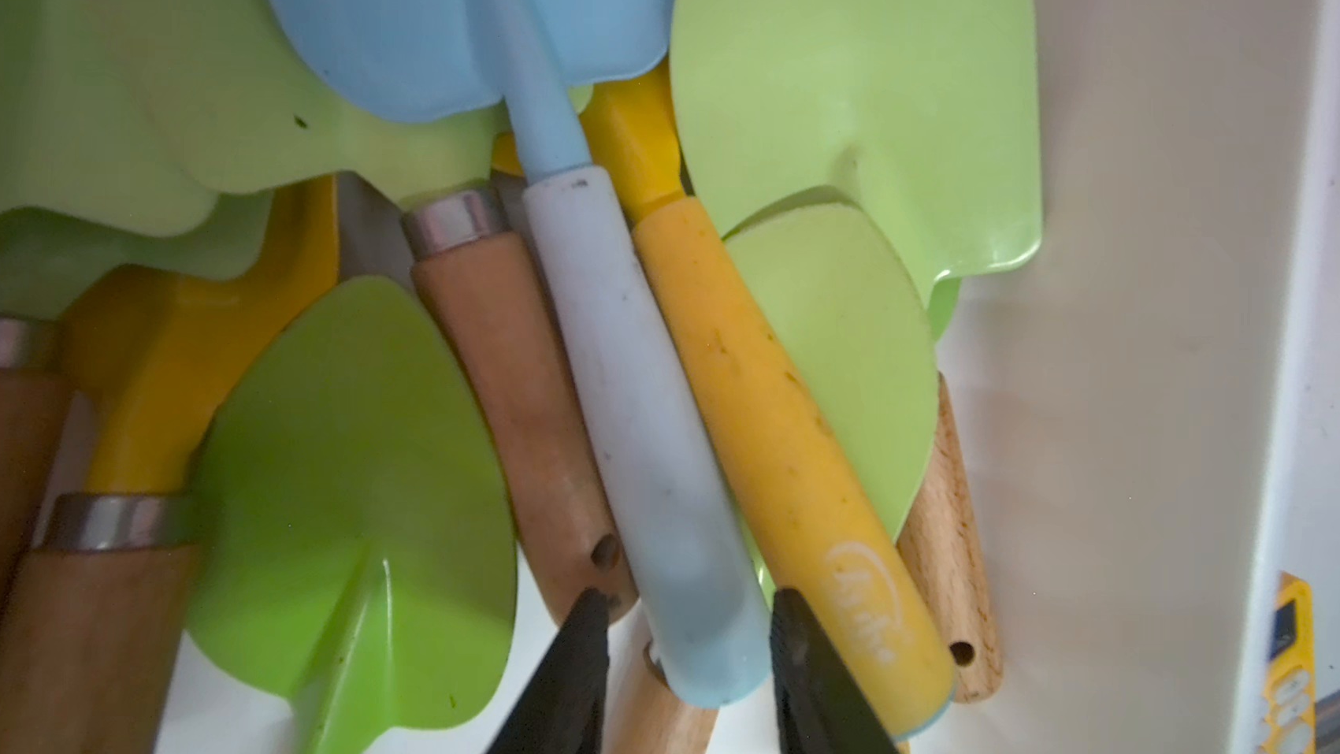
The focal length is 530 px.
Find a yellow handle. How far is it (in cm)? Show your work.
Position in the image: (807, 510)
Opposite edges: (736, 497), (837, 443)
Apparent span = √((837 − 736)² + (497 − 443)²) = 115 px
True span ≈ 2.2 cm
Distance = focal length × true span ÷ apparent span = 530 × 2.2 ÷ 115 = 10.1 cm
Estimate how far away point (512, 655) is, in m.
0.130
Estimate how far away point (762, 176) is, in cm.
10.9
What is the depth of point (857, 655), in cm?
9.3
